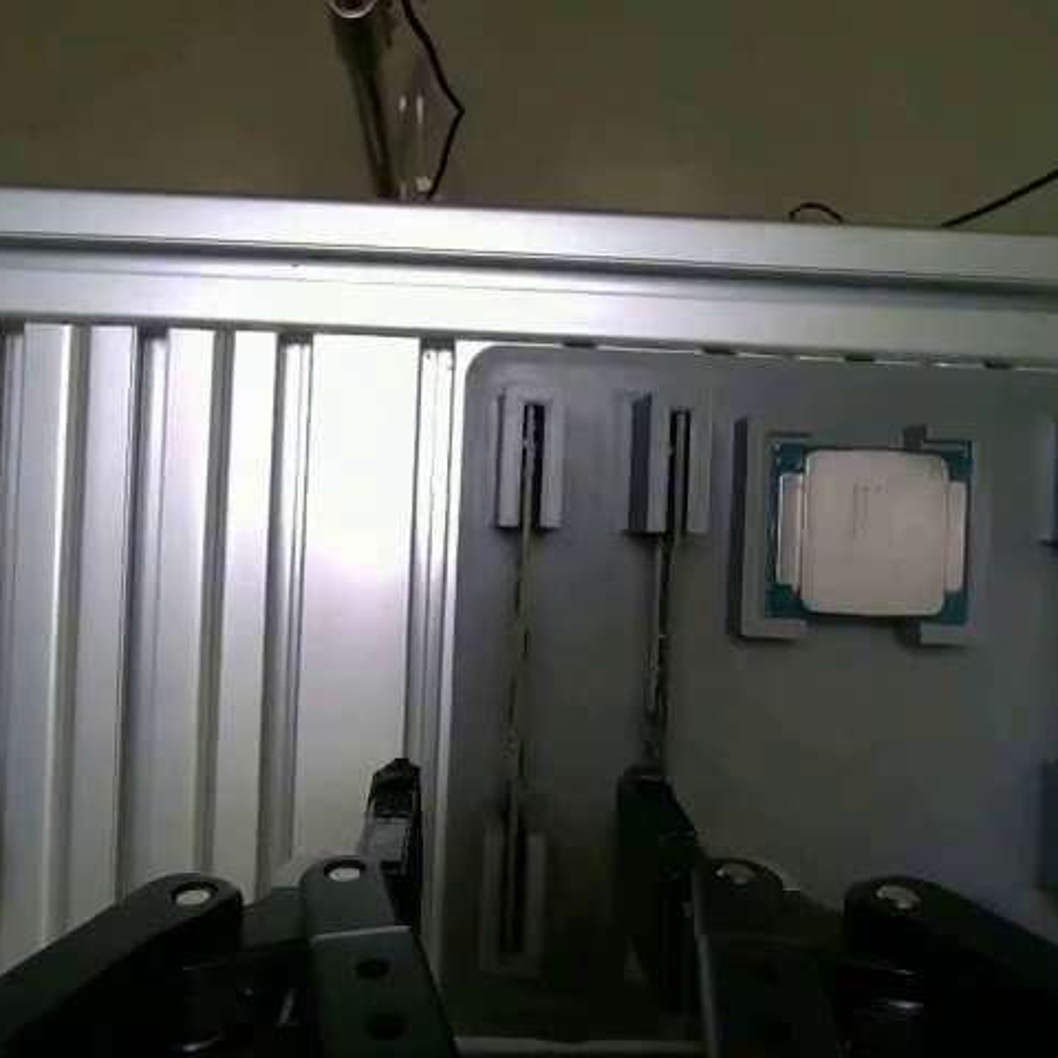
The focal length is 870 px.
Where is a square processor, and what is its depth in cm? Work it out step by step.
Location: (871, 519)
Endpoints: (775, 527), (966, 535)
Size in the image = √((966 − 775)² + (535 − 527)²) = 191 px
True size ≈ 5.0 cm
Distance = focal length × true size ÷ size in the image = 870 × 5.0 ÷ 191 = 22.8 cm
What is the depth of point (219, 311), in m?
0.237
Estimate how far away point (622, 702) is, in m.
0.233
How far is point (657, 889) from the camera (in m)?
0.120
